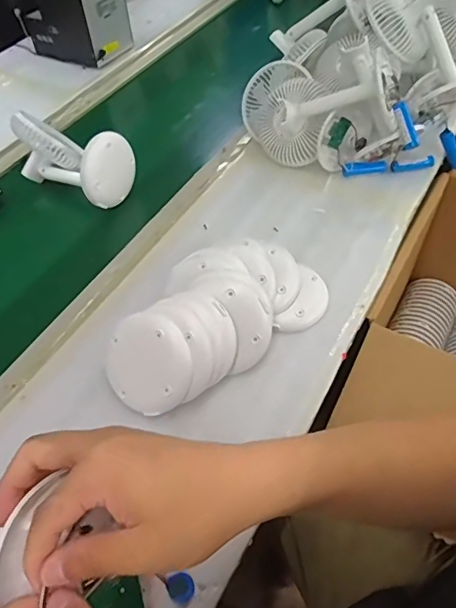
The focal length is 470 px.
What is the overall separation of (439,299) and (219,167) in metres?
0.521

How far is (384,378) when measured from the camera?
601 millimetres

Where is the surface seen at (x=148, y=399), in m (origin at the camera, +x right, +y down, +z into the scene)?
(-0.086, 0.103, 0.512)

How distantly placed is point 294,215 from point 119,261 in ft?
0.890

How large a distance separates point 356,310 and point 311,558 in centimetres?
31.3

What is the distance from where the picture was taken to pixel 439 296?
96.5cm

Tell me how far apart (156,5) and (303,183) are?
2.645 feet

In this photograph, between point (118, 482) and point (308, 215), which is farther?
point (308, 215)

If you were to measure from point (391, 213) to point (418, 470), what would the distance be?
0.490 meters

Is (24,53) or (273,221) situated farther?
(24,53)

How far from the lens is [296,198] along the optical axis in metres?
0.749

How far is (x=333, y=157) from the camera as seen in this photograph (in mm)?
762

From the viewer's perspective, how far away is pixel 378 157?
0.771 m

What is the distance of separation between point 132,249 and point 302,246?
0.251 meters

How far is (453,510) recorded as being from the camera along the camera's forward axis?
32.2 centimetres

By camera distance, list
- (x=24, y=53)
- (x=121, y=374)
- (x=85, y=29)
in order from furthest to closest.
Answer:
(x=24, y=53), (x=85, y=29), (x=121, y=374)

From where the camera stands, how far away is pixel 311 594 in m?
0.587

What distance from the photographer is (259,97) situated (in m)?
0.819

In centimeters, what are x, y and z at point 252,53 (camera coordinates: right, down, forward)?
(6.6, -66.9, 127.0)

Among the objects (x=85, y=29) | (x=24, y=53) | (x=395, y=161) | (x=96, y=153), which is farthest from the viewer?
(x=24, y=53)

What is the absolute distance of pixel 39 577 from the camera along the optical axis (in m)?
0.249

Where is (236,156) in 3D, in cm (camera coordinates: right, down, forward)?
(1.4, -25.2, 81.4)

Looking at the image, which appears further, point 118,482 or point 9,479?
point 9,479
